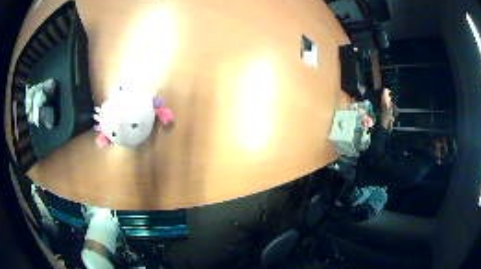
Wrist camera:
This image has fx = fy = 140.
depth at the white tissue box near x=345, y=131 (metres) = 0.784
